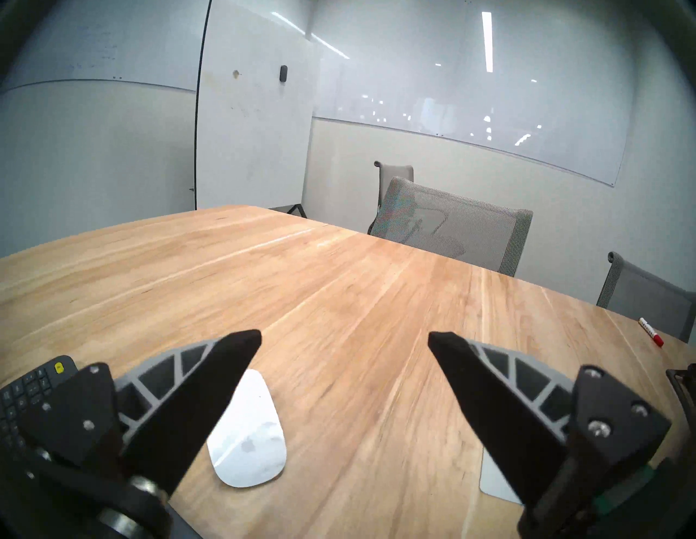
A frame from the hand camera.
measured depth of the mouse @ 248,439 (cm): 18.1
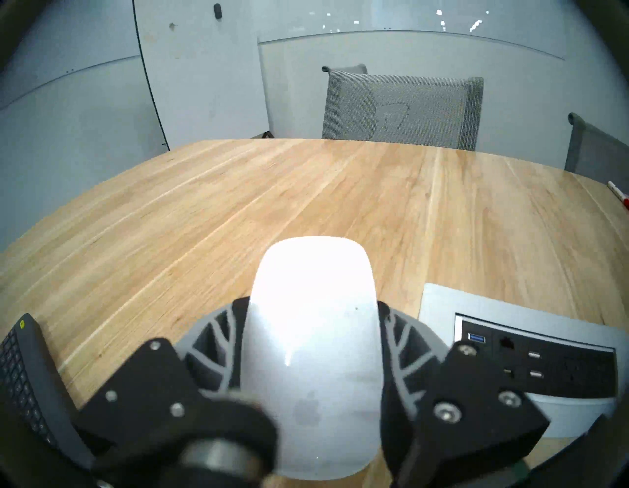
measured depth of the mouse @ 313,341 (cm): 9.6
